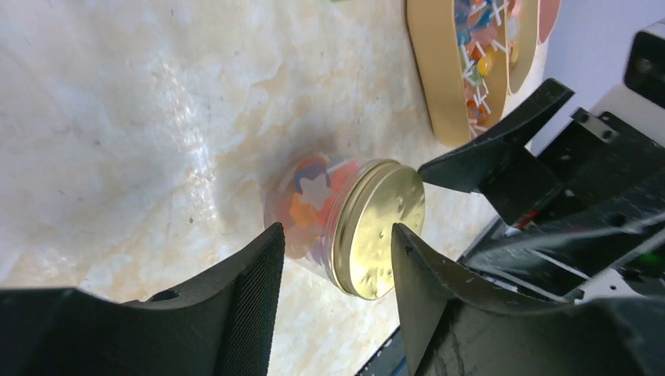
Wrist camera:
The spot at pixel 324,285 is how far from the camera?
approximately 27.7 centimeters
In terms of distance to the camera, which is greater: the spot at pixel 398,236 or the spot at pixel 559,196?
the spot at pixel 559,196
nearer the camera? the spot at pixel 147,146 or the spot at pixel 216,211
the spot at pixel 147,146
